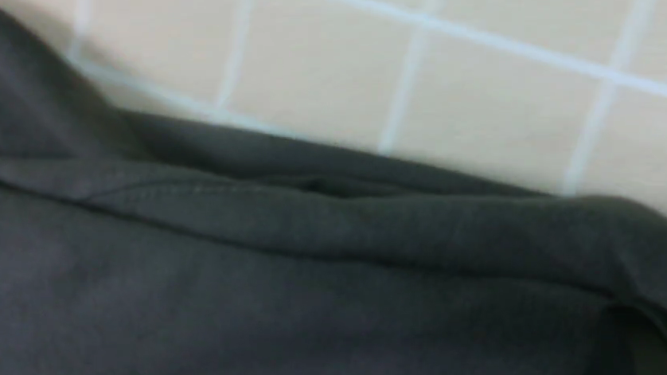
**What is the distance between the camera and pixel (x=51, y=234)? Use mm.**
182 mm

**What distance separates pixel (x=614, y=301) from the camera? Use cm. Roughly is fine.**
13 cm

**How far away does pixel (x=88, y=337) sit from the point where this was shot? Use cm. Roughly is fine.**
18 cm

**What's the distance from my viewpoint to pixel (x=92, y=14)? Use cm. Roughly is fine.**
20 cm

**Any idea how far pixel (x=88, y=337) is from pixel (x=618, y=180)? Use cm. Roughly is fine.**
13 cm

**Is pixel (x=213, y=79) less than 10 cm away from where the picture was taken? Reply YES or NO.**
NO

